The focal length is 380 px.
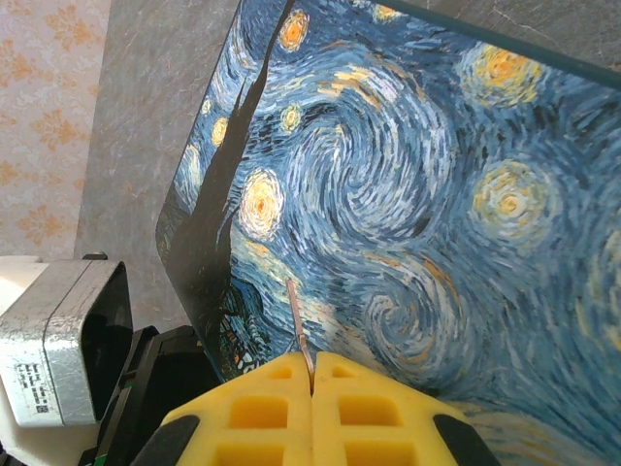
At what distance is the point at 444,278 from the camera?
7.8cm

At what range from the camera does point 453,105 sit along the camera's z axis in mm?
78

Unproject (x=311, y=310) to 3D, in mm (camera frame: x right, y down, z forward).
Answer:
(-1, 22, 103)

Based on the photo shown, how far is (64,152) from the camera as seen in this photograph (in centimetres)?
55.7

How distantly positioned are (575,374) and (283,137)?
0.302 ft

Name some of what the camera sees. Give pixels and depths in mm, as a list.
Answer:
- key (298, 321): 105 mm

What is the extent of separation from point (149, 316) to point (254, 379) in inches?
12.24

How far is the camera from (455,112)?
0.078m

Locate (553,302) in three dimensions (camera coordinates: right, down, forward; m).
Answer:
(0.041, 0.012, 0.064)

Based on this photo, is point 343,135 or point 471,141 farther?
point 343,135

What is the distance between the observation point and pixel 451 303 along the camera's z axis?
0.076 metres

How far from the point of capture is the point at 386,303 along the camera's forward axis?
0.285 ft

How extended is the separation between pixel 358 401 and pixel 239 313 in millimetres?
65

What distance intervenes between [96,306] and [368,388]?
92 mm

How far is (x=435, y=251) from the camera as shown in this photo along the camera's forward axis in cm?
7.9

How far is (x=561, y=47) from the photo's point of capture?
13.1 centimetres

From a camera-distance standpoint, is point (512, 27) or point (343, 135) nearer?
point (343, 135)

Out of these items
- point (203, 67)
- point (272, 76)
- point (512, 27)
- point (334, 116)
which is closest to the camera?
point (334, 116)
